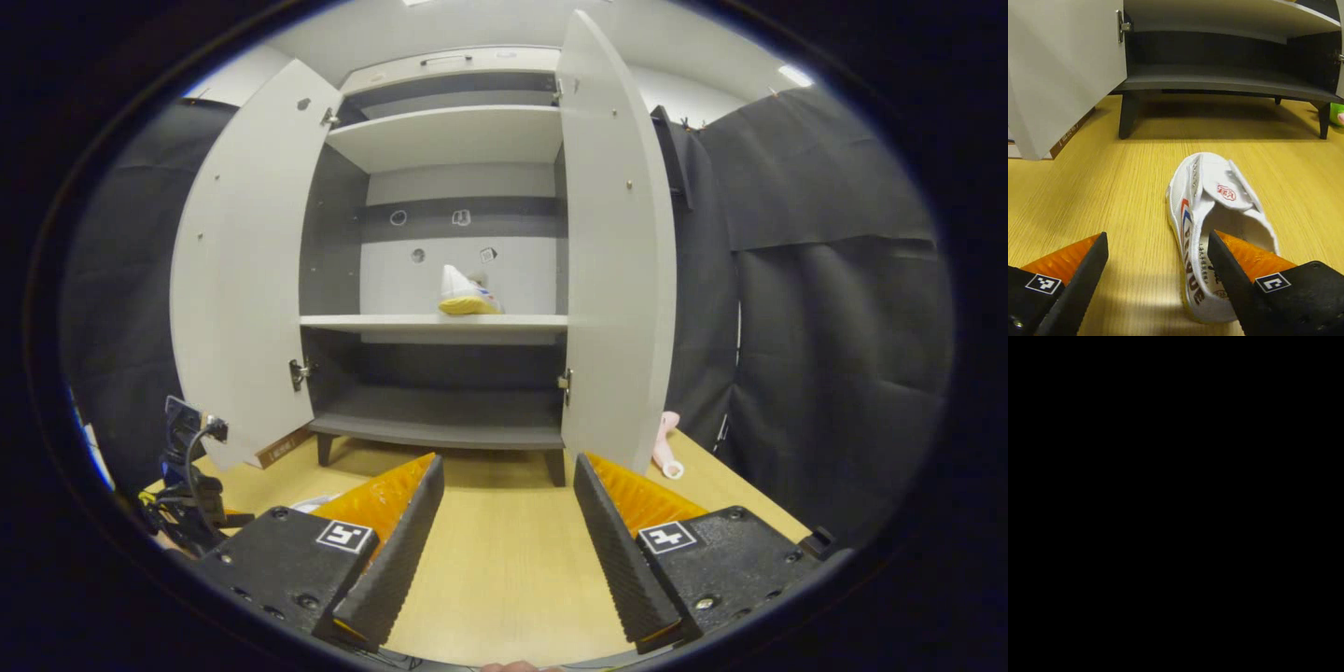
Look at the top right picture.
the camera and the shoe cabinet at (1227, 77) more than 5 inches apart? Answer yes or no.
Yes.
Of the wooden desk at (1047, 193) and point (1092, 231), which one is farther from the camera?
The wooden desk at (1047, 193).
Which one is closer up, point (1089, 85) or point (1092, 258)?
Point (1092, 258).
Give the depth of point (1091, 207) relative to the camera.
8.8 inches.
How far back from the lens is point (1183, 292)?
5.8 inches.
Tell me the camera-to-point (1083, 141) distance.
13.7 inches.
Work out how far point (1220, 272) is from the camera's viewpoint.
4.5 inches.
